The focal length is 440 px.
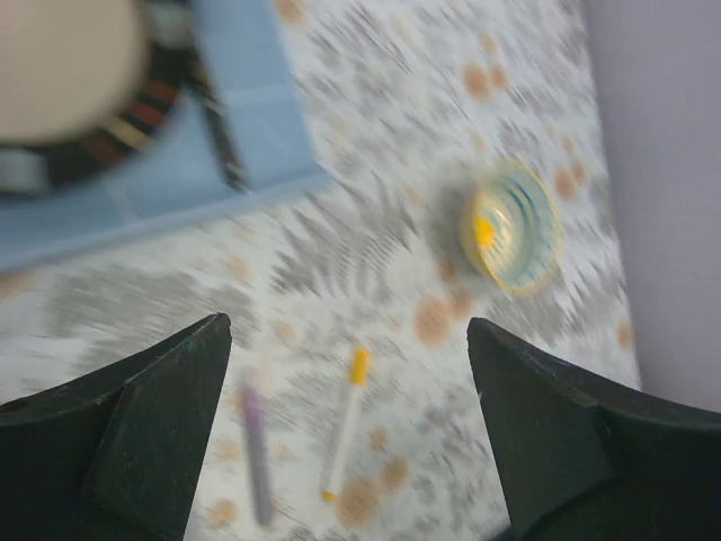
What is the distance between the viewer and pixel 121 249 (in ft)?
0.936

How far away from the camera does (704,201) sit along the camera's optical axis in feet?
1.863

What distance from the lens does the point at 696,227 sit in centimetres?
58.0

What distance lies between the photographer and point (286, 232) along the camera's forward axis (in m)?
0.348

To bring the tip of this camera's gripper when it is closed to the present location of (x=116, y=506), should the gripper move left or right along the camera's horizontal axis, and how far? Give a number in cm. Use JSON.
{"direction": "left", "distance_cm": 4.2}

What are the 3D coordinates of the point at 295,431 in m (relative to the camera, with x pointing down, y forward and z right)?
(0.122, 0.343, -0.044)

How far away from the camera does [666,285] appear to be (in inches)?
24.48

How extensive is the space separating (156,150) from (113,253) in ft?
0.243

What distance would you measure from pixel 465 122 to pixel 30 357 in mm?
426

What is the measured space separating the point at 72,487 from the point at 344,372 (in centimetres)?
30.8

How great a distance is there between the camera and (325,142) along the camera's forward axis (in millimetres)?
371

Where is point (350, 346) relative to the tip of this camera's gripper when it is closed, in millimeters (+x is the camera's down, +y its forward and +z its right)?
(43, 225, 1)

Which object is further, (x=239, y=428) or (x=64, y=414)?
(x=239, y=428)

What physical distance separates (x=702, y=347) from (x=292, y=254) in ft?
1.967

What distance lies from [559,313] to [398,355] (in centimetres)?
25.1

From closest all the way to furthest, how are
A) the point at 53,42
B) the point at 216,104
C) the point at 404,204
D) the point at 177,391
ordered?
the point at 177,391, the point at 53,42, the point at 216,104, the point at 404,204

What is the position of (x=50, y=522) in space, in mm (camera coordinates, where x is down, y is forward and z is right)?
(38, 66, -46)

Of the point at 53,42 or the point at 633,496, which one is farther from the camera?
the point at 53,42

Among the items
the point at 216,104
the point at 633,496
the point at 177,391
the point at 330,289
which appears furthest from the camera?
the point at 330,289

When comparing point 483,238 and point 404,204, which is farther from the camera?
point 483,238

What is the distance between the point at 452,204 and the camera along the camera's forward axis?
44.7 centimetres

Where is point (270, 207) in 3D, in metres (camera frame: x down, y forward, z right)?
(-0.052, 0.342, -0.062)

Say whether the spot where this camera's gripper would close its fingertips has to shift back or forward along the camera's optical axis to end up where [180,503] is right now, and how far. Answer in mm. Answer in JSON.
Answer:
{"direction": "back", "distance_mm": 40}

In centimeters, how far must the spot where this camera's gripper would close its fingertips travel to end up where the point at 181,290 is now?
19.3

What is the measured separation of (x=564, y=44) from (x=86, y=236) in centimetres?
60.5

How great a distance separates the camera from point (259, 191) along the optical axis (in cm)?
32.4

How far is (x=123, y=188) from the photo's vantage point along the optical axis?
11.17 inches
